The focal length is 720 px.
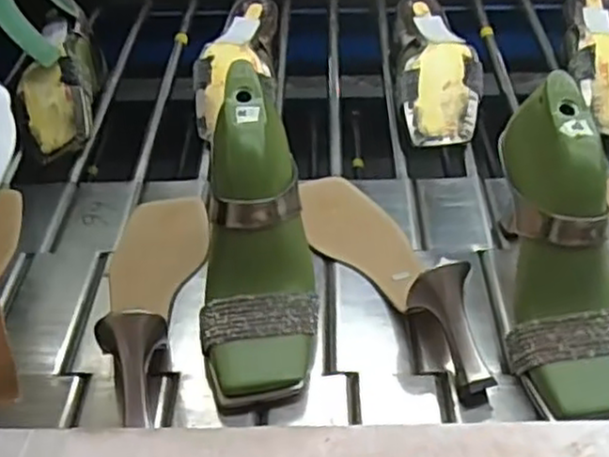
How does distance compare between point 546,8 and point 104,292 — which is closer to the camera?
point 104,292

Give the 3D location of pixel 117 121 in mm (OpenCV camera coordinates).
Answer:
(-271, -155, 1042)

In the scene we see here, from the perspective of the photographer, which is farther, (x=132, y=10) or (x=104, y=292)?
(x=132, y=10)

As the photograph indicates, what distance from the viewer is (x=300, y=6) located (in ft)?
3.279

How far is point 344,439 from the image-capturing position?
0.414 m

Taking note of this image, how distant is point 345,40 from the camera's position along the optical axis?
115.5 cm

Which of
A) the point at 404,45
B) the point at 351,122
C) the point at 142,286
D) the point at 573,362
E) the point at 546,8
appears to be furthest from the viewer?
the point at 351,122

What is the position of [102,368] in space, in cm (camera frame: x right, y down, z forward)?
(-14.6, 10.1, 52.2)

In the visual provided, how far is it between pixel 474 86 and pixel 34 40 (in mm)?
434

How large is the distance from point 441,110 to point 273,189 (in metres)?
0.274

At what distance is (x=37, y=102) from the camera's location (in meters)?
0.712

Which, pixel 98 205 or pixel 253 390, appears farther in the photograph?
pixel 98 205

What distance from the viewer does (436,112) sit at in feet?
2.323

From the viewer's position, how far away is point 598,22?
0.787 metres

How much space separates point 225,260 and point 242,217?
0.126 ft

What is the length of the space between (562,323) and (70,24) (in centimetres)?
60.6

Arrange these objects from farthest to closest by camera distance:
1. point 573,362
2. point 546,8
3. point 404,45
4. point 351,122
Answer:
point 351,122
point 546,8
point 404,45
point 573,362

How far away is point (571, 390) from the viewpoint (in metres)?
0.466

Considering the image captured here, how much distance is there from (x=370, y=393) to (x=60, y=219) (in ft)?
1.058

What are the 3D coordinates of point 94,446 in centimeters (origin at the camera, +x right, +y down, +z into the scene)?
(-12.1, 12.5, 41.4)

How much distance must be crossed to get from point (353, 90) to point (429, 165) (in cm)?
47.7

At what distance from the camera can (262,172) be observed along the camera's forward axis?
1.620ft

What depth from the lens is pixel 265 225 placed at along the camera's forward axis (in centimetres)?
50.7
